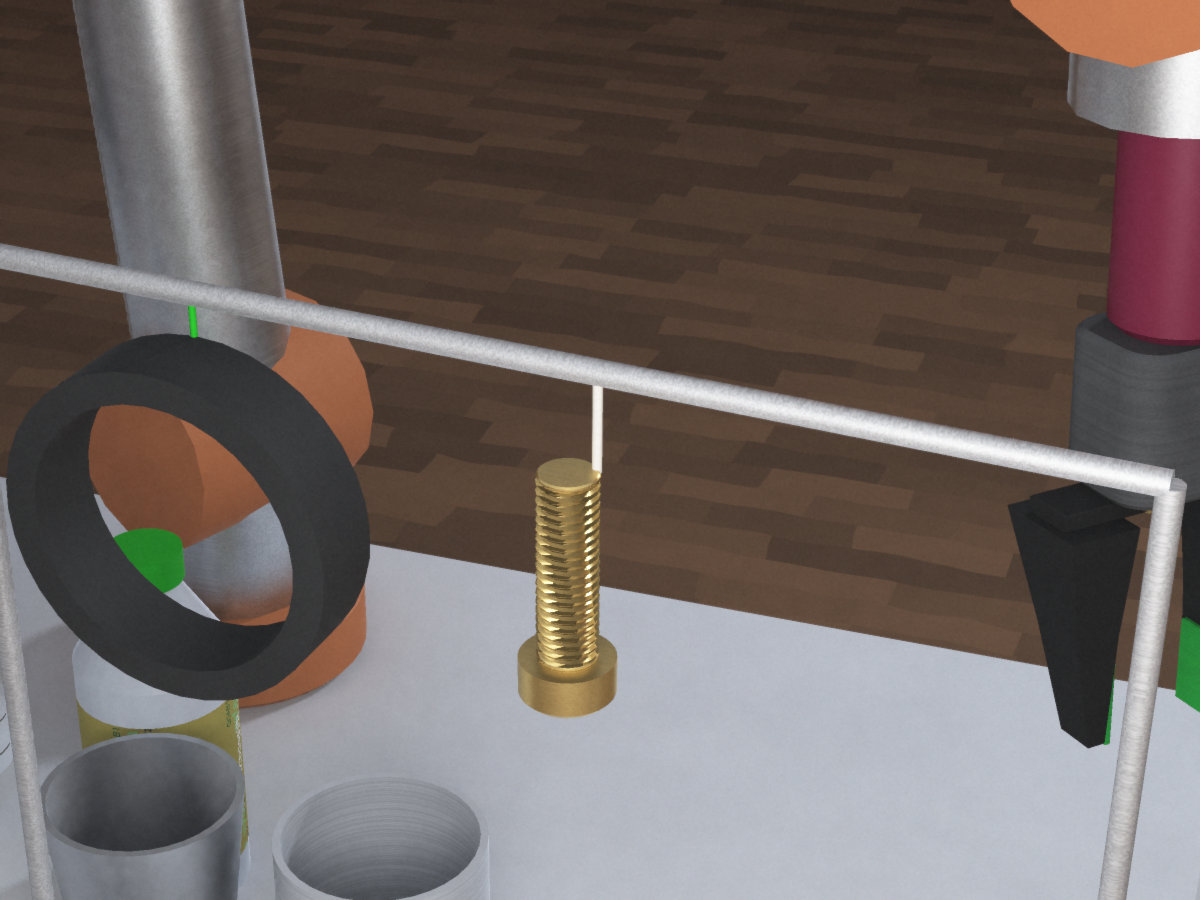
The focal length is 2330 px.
| the surface at column 259, row 489-the surface at column 313, row 41 closer to camera | the surface at column 259, row 489 |
| the bolt located at column 567, row 598 to the surface at column 378, row 531 dist | 1.906 m |
| the surface at column 227, row 463–the surface at column 313, row 41 distance | 2.946 m |
| the bolt located at column 567, row 598 depth value | 0.563 m |
| depth order the surface at column 258, row 227 vs the surface at column 378, row 531 - farther | the surface at column 378, row 531 |
| camera-to-surface at column 227, row 463 distance | 1.016 m |
